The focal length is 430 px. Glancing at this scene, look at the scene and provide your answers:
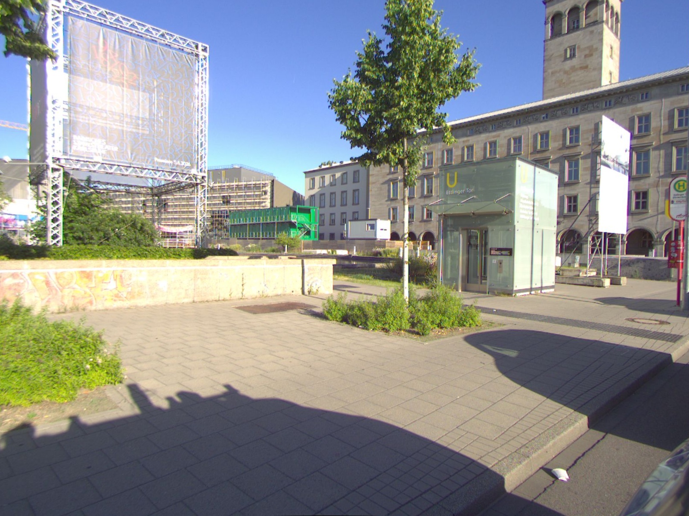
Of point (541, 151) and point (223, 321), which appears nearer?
point (223, 321)

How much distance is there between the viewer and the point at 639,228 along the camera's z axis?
52.1 metres

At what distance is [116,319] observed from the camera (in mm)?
7048

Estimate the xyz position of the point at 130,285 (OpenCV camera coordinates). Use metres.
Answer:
(-4.29, 0.53, 8.41)

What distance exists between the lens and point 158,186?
19695 millimetres

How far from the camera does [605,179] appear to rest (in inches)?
708

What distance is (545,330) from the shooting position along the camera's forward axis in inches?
305

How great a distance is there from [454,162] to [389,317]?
9386 millimetres

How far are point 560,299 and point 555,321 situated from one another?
182 inches

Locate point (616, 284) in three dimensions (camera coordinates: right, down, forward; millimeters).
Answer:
(11502, 1091, 18597)

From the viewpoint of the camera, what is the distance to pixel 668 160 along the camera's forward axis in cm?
4718

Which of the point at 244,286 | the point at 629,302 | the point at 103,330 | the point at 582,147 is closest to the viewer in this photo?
the point at 103,330

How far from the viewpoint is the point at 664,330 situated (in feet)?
26.3

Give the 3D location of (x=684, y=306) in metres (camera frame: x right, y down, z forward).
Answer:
(8.65, 1.19, 11.21)

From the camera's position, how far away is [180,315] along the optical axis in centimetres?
759

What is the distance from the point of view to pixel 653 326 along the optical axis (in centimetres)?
835

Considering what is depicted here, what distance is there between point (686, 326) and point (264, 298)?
8.64 meters

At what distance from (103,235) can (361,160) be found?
10.4 m

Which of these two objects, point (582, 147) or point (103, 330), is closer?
point (103, 330)

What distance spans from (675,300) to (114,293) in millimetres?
14789

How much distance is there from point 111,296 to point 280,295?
3.89 m

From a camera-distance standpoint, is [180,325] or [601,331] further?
[601,331]

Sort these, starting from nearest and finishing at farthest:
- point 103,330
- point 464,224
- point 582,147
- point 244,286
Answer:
point 103,330, point 244,286, point 464,224, point 582,147
